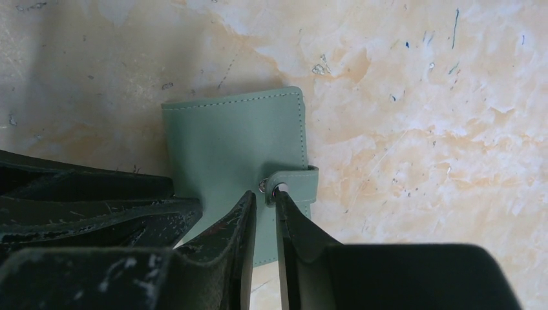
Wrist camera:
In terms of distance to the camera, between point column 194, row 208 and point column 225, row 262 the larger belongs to point column 194, row 208.
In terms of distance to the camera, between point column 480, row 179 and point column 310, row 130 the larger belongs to point column 480, row 179.
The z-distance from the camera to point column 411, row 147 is 20.3 centimetres.
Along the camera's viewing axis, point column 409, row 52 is 18.1 centimetres out.
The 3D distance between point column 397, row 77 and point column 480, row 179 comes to 12.8 centimetres.
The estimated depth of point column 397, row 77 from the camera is 18.4 centimetres.
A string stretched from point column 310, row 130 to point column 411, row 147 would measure 8.3 centimetres.
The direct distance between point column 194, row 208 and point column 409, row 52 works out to 16.4 centimetres.
